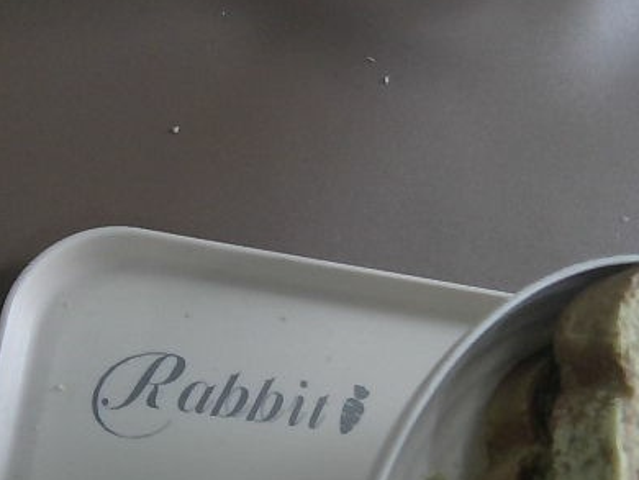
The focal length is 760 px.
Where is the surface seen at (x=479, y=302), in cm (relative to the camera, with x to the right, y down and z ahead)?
(5.6, 2.2, 27.2)

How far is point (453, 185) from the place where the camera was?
0.972 feet

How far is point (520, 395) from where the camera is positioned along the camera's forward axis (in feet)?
0.604

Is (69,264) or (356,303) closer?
(69,264)

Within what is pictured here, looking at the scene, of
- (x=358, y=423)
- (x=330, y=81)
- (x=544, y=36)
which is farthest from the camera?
(x=544, y=36)

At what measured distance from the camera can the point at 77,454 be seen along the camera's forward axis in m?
0.217

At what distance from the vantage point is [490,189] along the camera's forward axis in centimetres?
30.1

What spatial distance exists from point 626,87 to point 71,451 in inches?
10.83

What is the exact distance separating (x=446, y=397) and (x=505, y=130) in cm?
16.0

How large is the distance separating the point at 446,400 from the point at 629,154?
191 mm

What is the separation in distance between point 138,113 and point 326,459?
0.135 metres

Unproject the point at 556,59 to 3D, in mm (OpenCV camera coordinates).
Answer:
(101, -77, 339)

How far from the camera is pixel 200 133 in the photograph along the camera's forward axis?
27.2 centimetres

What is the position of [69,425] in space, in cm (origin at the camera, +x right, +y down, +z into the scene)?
(-7.4, 5.5, 21.9)

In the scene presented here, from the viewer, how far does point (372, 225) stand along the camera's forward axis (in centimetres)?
27.9

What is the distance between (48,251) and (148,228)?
1.43 inches

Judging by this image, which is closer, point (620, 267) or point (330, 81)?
point (620, 267)

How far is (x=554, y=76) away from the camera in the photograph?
335 millimetres

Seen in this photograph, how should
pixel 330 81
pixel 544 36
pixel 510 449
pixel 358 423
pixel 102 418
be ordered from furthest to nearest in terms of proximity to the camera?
1. pixel 544 36
2. pixel 330 81
3. pixel 358 423
4. pixel 102 418
5. pixel 510 449

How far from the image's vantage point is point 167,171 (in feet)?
0.861

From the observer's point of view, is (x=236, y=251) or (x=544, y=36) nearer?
(x=236, y=251)

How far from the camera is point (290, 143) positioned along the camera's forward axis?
28.2 cm

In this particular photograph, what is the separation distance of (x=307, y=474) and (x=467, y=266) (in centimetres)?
9.9
